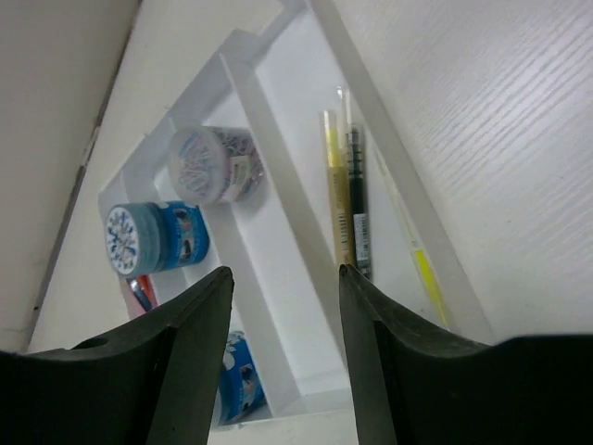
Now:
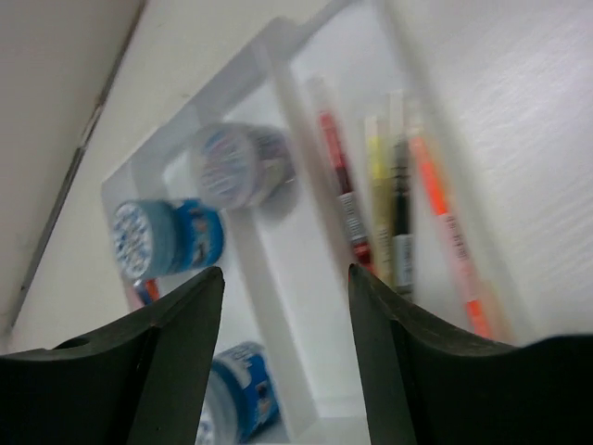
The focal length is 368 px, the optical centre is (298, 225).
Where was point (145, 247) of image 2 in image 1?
[132, 246]
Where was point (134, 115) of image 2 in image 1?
[127, 131]
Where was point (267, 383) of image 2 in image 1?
[251, 366]
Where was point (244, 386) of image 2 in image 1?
[228, 367]
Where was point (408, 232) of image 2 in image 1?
[363, 211]
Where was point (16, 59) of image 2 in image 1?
[18, 87]
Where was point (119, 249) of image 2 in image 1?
[112, 250]
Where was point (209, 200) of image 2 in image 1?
[188, 198]
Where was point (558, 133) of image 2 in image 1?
[477, 110]
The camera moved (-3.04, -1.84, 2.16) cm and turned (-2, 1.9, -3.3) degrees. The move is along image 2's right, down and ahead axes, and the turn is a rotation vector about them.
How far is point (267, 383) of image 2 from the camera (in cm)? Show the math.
Same point in image 1: (251, 366)
Lens distortion: small
With the camera's turn undone = (251, 366) rotated by (2, -1.9, 3.3) degrees = (232, 349)
Shift in x = 232 - 267 = -35 px
Pixels from centre = 232 - 298 = -66 px
Depth = (focal length * move right - pixels from centre * move ahead) / shift = (368 * (-3.04) - (-66) * 2.16) / (-35) = (-1118.72 - (-142.56)) / (-35) = -976.16 / (-35) = 27.9 cm
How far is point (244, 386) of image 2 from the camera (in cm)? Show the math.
Same point in image 1: (228, 367)
Lens distortion: small
With the camera's turn undone = (228, 367) rotated by (2, -1.9, 3.3) degrees = (209, 349)
Shift in y = 349 - 386 = -37 px
Pixels from centre = 349 - 225 = 124 px
Depth = (focal length * move down - pixels from centre * move ahead) / shift = (368 * (-1.84) - 124 * 2.16) / (-37) = (-677.12 - 267.84) / (-37) = -944.96 / (-37) = 25.5 cm
